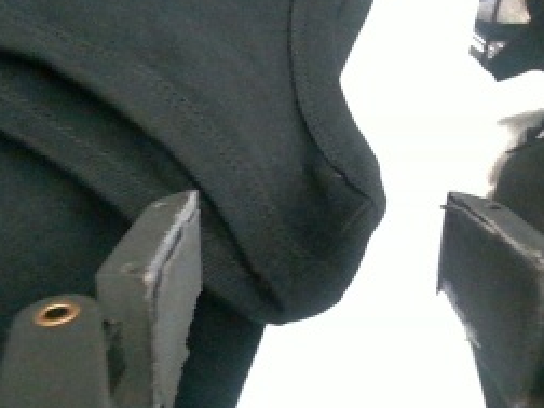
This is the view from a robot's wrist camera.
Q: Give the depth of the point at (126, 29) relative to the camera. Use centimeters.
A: Close to 13.7 centimeters.
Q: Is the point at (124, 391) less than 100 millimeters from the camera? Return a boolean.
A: true
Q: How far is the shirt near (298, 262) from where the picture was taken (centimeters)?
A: Around 12.8 centimeters.
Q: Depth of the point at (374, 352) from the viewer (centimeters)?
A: Estimated at 15.0 centimeters.
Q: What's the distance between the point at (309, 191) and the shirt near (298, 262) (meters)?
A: ~0.022 meters
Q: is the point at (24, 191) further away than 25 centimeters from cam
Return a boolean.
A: false
